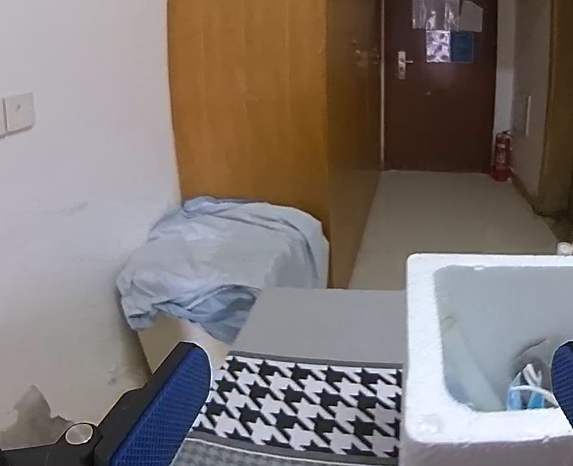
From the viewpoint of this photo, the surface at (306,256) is 1.4 m away.
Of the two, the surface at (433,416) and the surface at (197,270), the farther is the surface at (197,270).
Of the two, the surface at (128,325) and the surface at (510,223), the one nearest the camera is the surface at (128,325).
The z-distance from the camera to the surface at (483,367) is 0.3 m.
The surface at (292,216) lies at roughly 1.4 m from the camera.
